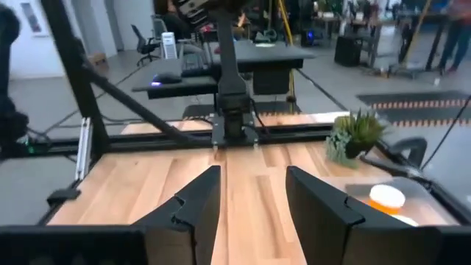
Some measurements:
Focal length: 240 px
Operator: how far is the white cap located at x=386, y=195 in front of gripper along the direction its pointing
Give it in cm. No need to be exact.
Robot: 21 cm.
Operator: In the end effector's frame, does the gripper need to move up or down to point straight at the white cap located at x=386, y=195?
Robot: Down.
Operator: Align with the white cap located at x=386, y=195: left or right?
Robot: Right.
